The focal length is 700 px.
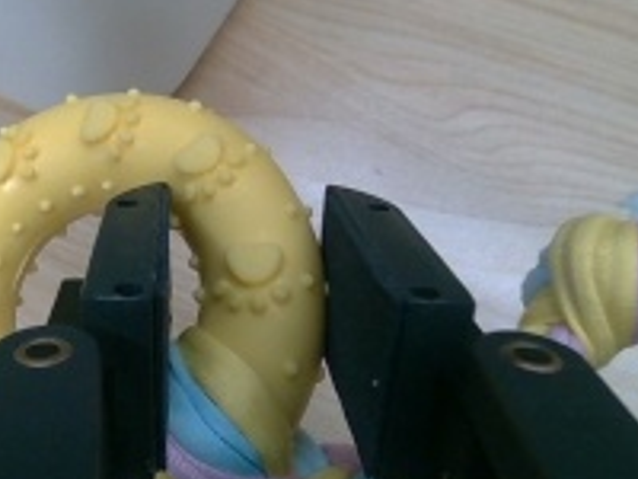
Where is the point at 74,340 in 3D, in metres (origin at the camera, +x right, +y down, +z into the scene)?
(-0.026, 0.011, 0.071)

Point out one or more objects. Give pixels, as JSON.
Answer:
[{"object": "ring", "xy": [74, 148]}]

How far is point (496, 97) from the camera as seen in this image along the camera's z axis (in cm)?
24.3

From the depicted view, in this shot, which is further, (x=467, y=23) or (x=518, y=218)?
(x=467, y=23)

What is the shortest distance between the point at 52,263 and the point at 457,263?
12.6cm

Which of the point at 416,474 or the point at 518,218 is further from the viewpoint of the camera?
the point at 518,218

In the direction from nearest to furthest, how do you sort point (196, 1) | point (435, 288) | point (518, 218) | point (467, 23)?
point (435, 288) → point (196, 1) → point (518, 218) → point (467, 23)

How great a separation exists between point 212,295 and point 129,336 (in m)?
0.02

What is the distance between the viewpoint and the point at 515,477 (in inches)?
2.55

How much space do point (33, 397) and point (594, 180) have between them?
211mm

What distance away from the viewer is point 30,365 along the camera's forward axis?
0.216 feet

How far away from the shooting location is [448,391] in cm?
8.1

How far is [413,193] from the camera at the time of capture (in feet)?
0.75

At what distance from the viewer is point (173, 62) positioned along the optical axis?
20.5 cm

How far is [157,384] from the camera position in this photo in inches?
3.02

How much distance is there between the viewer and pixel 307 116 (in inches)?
9.17

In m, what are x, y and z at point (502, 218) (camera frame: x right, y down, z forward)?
(0.055, -0.007, 0.229)
